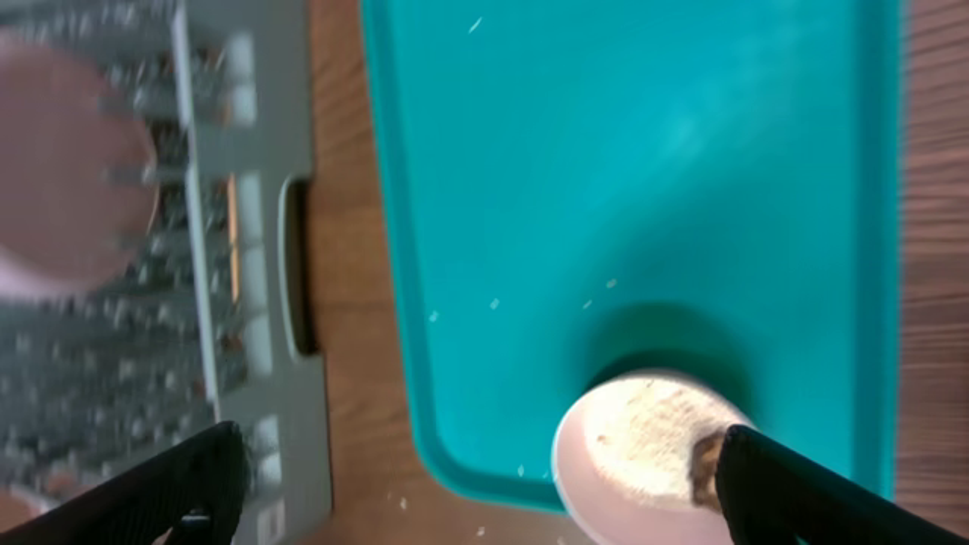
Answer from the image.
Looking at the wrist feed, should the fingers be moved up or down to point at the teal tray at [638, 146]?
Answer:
up
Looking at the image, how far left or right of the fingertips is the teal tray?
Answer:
right 0.096 m
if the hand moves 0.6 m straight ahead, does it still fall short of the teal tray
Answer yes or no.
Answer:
no
